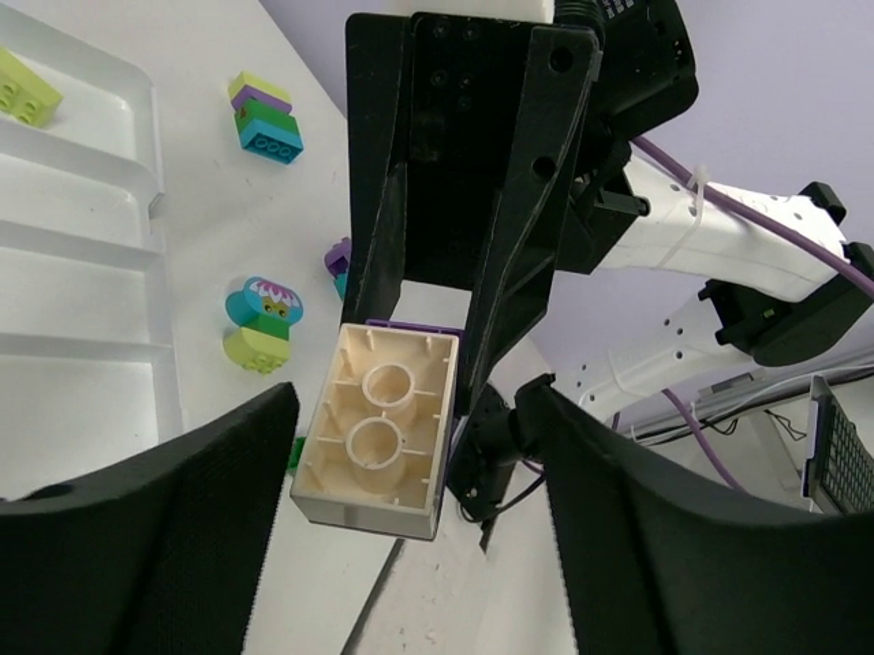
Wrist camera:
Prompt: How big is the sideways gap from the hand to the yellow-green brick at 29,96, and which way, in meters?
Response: 0.300 left

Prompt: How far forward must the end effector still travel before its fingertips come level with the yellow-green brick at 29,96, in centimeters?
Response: 30.0

